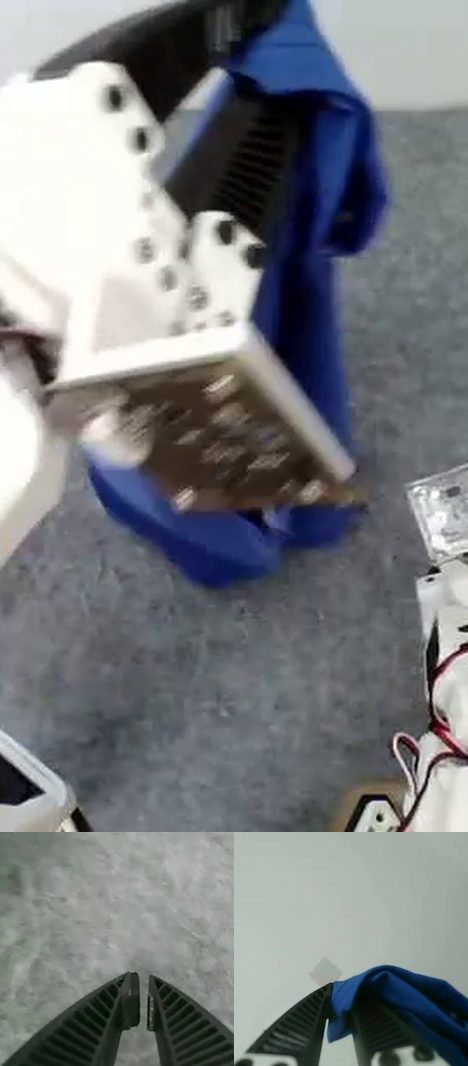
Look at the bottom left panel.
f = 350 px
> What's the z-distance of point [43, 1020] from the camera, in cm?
The camera is 15.8 centimeters from point [43, 1020].
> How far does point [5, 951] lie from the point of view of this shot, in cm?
It's 16.1 centimeters away.
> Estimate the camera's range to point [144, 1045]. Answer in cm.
Somewhere near 16.7 centimeters.
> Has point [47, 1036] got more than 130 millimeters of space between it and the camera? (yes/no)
No
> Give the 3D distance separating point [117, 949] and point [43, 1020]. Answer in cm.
4.6 centimeters
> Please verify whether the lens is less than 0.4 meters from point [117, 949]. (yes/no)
Yes
